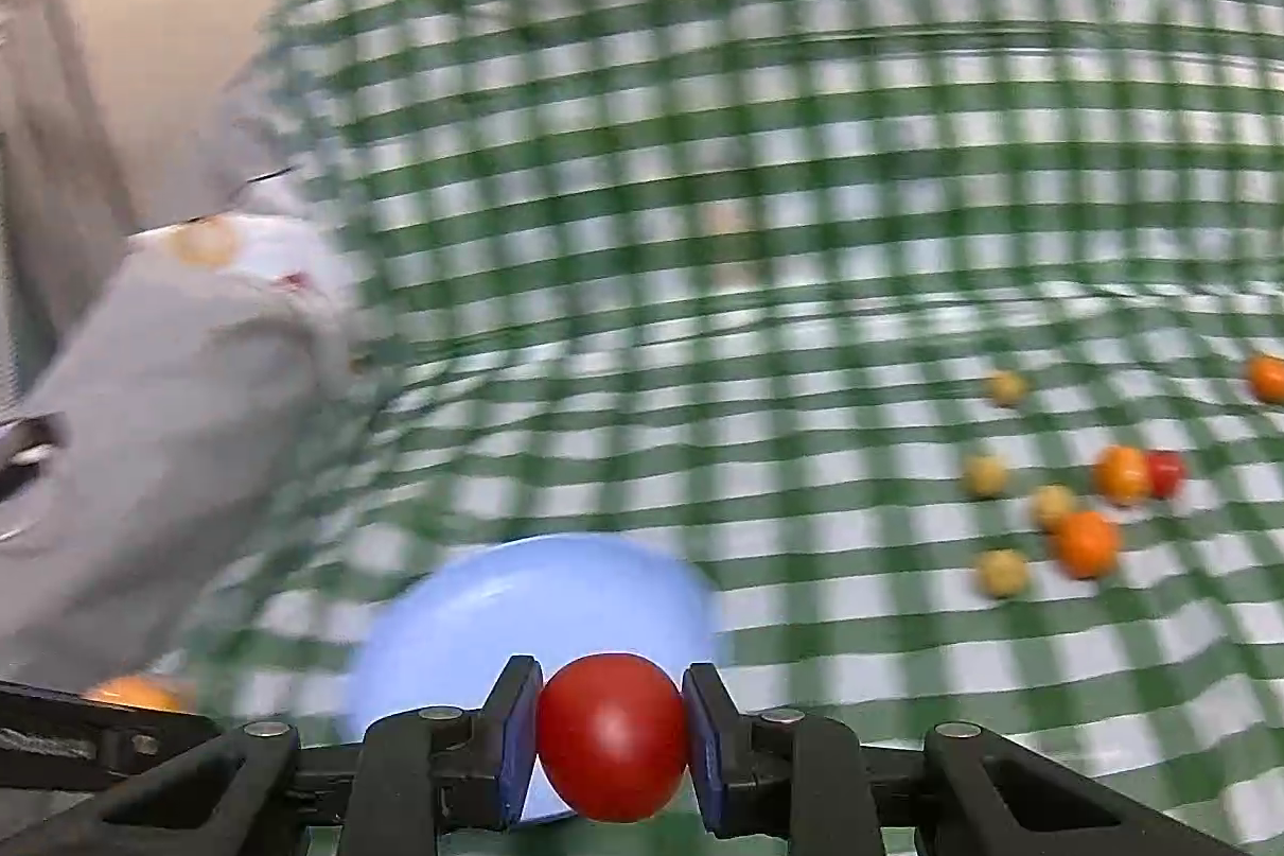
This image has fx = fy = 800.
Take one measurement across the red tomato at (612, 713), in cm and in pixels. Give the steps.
Physical size ~ 2.9 cm
Opposite edges: (612, 653), (612, 822)
Apparent size = 822 - 653 = 169 px
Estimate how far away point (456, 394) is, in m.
0.68
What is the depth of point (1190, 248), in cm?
58.3
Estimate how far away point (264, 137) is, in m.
0.68
